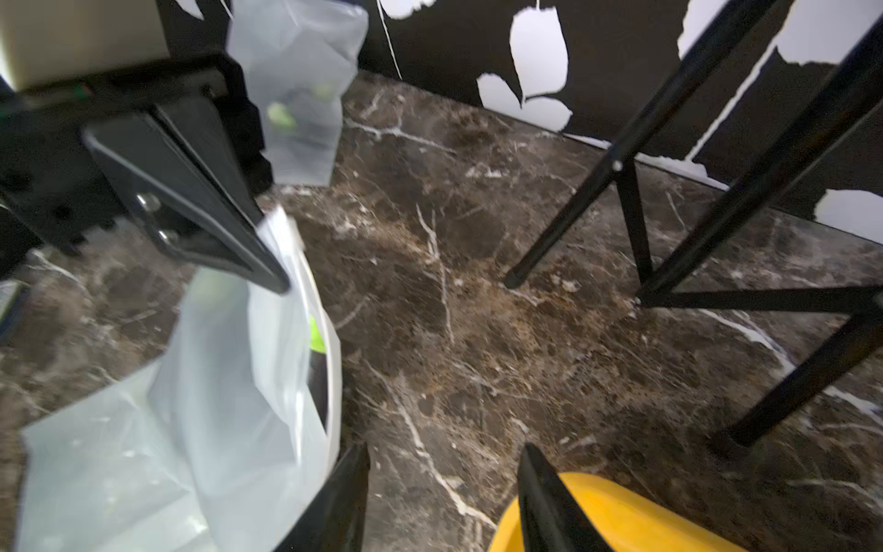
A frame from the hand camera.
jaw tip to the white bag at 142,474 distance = 35.1 centimeters
